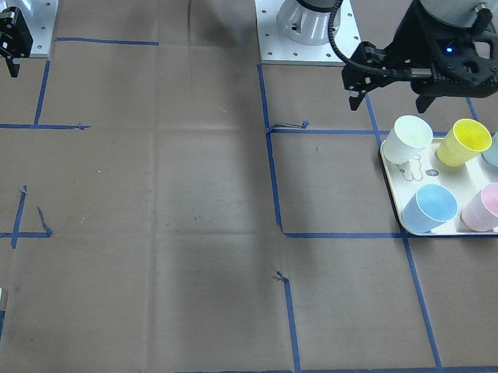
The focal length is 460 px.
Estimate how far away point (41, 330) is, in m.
0.763
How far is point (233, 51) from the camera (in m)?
1.090
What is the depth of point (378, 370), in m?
0.758
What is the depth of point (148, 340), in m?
0.762
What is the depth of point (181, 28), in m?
1.124
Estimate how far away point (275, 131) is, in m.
0.986
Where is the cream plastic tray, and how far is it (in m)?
(463, 179), 0.942 m
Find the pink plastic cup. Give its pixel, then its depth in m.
(497, 204), 0.874 m
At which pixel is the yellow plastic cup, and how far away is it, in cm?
(466, 138), 93.3 cm
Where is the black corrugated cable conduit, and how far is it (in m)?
(351, 65), 0.556 m
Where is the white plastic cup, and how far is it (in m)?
(408, 135), 0.943 m
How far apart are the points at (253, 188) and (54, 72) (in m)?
0.517
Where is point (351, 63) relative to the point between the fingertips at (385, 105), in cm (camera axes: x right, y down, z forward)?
-6.8, -4.3, -6.3
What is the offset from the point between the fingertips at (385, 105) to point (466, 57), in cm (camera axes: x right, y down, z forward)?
5.7, -4.5, -8.6
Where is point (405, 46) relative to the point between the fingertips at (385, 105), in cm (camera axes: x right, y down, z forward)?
-2.7, -5.0, -11.6
